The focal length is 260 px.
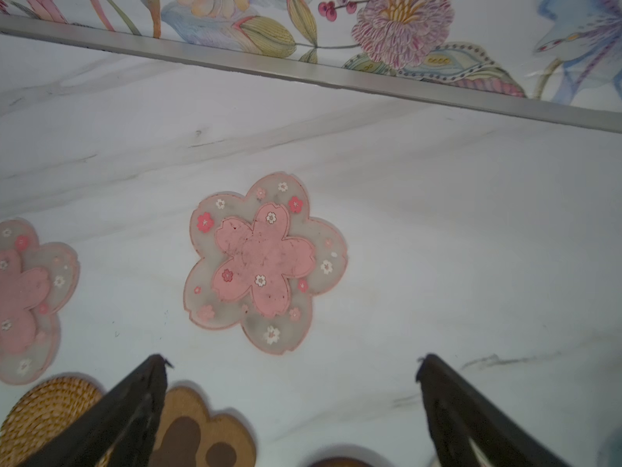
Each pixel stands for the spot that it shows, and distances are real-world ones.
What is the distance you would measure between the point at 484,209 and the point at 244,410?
10.61 inches

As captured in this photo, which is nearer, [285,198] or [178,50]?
[285,198]

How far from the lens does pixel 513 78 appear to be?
0.943 feet

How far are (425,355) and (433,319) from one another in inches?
1.11

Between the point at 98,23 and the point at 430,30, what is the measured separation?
0.410m

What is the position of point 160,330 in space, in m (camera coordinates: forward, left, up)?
(0.233, 0.139, -0.083)

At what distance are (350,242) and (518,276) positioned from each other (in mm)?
145

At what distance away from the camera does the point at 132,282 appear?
0.241 meters

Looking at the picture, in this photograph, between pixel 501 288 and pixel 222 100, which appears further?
pixel 222 100

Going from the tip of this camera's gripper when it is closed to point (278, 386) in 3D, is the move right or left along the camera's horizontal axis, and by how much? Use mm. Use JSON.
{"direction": "left", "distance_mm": 20}

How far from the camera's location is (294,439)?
0.219 m

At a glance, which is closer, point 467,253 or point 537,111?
point 467,253

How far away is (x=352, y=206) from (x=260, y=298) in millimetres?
118

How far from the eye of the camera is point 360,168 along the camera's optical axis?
26.1 cm

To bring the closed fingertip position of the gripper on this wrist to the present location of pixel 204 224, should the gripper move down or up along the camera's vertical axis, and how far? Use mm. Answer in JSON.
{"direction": "up", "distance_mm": 54}

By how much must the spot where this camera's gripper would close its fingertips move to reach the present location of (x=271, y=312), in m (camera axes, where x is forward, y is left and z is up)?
(0.138, 0.028, -0.020)

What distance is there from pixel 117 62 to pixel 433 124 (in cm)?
36.6

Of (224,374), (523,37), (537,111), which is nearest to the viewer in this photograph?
(224,374)

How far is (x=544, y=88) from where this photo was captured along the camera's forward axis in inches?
11.34

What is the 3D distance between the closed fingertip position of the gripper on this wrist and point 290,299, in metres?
0.141

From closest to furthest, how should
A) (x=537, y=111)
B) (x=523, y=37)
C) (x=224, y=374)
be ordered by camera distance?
(x=224, y=374) → (x=523, y=37) → (x=537, y=111)

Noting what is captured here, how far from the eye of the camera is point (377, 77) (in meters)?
0.297

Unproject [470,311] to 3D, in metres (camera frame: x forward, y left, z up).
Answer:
(0.237, -0.134, -0.061)

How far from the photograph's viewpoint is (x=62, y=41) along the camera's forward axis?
1.010 ft

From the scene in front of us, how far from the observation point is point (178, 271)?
0.242 metres

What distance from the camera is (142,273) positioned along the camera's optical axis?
0.794 feet

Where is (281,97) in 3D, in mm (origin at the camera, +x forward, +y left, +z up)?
(277, 33, 139)
